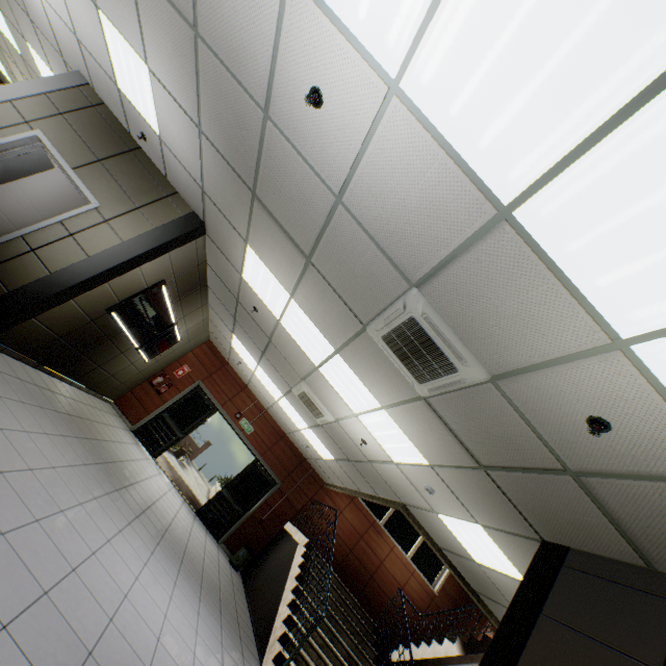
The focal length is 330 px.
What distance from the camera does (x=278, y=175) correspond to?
10.8 feet

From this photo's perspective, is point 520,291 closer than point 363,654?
Yes

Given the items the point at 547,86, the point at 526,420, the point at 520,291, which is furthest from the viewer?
the point at 526,420

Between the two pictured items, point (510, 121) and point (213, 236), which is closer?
point (510, 121)

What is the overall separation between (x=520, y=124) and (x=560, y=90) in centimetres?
20

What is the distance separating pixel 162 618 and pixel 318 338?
11.6 feet

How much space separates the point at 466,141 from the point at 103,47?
5396 millimetres

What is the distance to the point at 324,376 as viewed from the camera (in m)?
5.52

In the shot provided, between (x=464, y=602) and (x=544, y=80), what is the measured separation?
1410 centimetres

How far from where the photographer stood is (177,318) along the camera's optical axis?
790 cm

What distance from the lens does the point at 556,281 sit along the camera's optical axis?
1956 millimetres

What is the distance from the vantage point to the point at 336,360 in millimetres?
4785

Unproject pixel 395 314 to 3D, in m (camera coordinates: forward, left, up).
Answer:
(3.13, -0.59, 0.17)

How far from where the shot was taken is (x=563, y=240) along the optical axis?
71.1 inches

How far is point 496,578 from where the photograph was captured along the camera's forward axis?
5.07 m

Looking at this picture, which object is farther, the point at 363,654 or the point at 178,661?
the point at 363,654

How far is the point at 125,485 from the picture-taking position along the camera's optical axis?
5469mm

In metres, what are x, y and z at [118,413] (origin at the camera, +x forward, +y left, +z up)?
(9.52, 6.14, -2.30)

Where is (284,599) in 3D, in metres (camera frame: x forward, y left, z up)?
(6.34, 0.92, -5.08)

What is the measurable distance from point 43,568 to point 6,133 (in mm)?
5973

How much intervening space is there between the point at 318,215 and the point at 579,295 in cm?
221

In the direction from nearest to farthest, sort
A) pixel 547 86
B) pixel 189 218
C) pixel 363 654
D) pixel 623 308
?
pixel 547 86 < pixel 623 308 < pixel 189 218 < pixel 363 654

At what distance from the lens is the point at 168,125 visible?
441 centimetres
